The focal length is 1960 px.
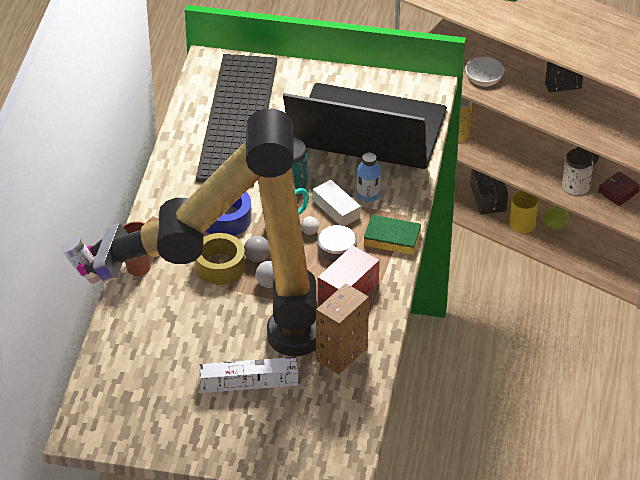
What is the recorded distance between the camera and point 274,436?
3.85 meters

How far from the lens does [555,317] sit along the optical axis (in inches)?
205.11

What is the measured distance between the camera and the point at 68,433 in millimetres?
3858

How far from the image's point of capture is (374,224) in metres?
4.23

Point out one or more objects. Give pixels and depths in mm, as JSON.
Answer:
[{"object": "bottle", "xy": [368, 178], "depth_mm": 4270}, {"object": "box", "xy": [350, 273], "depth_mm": 4071}]

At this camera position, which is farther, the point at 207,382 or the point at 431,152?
the point at 431,152

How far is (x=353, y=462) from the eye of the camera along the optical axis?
3.81 m

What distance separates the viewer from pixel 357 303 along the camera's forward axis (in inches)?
153.33

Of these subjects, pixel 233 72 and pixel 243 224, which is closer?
pixel 243 224

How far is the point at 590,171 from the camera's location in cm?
514.4

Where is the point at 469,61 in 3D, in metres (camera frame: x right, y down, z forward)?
(0.393, -0.469, 5.162)

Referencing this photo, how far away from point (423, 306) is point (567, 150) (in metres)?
0.59

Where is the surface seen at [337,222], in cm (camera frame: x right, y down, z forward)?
(3.8, -3.8, 427.2)

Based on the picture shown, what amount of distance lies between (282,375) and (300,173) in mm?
562

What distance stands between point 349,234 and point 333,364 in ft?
1.18

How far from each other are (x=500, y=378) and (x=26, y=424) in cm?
144.9

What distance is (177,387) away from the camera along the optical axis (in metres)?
3.94
